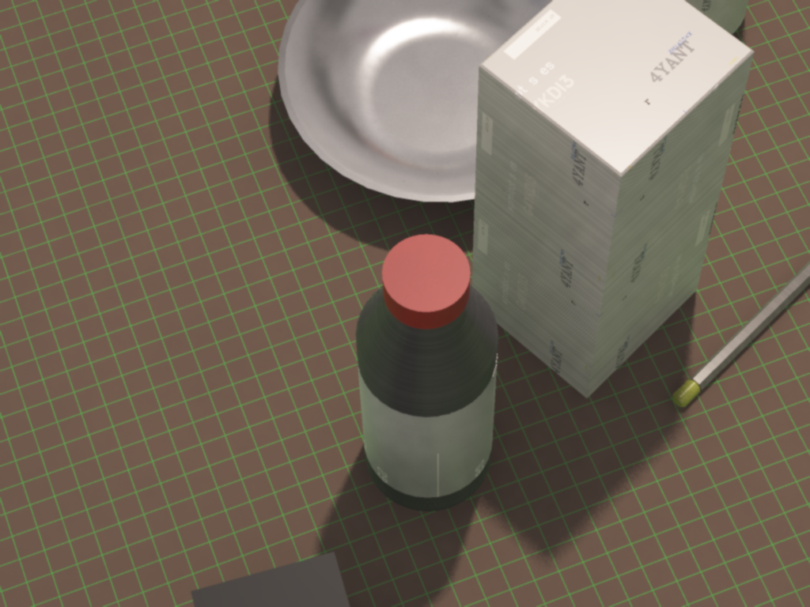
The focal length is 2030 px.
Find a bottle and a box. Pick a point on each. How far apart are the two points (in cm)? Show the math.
Bottle: pixel (427, 377), depth ≈ 71.2 cm
Box: pixel (600, 174), depth ≈ 68.8 cm
Offset across the image ≈ 9.1 cm
Depth offset = 71.2 - 68.8 = 2.4 cm
Total distance = √(offset across the image² + depth offset²) = √(9.1² + 2.4²) = 9.4 cm
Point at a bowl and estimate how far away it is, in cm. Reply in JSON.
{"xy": [395, 87], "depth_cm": 90.4}
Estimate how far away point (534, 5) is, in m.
0.908
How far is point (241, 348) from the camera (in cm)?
85.0
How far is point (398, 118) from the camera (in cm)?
89.6
